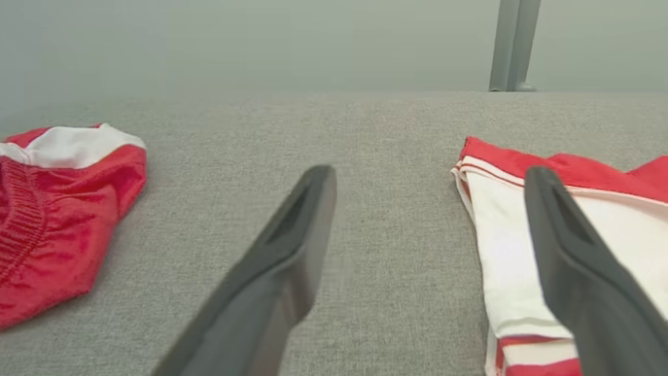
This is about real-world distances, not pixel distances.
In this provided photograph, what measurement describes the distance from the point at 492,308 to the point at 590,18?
0.673 metres

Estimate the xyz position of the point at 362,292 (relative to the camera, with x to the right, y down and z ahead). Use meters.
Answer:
(0.016, 0.055, 0.255)

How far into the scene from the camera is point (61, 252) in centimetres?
26.9

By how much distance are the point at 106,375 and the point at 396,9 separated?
2.049ft

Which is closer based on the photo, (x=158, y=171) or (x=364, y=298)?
(x=364, y=298)

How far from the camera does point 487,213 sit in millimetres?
276

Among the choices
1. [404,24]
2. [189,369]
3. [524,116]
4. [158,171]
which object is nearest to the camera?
[189,369]

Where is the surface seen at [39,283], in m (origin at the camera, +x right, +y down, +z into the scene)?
(-0.143, 0.046, 0.259)

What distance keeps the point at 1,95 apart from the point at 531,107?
2.716ft

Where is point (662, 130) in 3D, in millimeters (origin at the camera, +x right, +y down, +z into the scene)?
(290, -50, 377)

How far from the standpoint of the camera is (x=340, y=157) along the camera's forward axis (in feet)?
1.174

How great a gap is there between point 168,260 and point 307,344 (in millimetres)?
100

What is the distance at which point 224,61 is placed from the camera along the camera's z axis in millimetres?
778

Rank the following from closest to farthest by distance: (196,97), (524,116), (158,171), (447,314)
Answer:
(447,314)
(158,171)
(524,116)
(196,97)

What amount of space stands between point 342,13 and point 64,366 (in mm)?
607

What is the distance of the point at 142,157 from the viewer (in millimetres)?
344

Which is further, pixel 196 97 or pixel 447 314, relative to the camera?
pixel 196 97

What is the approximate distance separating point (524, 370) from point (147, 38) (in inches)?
29.14

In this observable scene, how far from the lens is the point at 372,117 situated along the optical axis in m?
0.416

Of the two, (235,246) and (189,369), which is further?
(235,246)

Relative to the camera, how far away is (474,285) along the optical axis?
0.252 meters

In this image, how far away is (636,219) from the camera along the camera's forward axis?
25.6 cm

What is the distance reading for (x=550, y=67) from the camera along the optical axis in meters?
0.754
